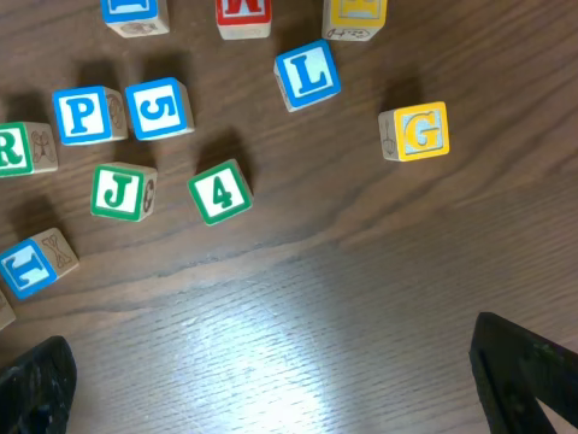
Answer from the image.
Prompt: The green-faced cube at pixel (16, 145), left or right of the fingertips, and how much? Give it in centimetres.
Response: 14.2 to the left

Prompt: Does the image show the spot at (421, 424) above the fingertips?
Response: No.

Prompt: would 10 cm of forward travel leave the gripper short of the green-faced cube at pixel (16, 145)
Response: Yes.

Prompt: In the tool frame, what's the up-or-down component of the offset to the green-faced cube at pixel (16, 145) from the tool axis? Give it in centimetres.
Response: 1.5 up

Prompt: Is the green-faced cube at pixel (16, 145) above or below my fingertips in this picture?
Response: Above.

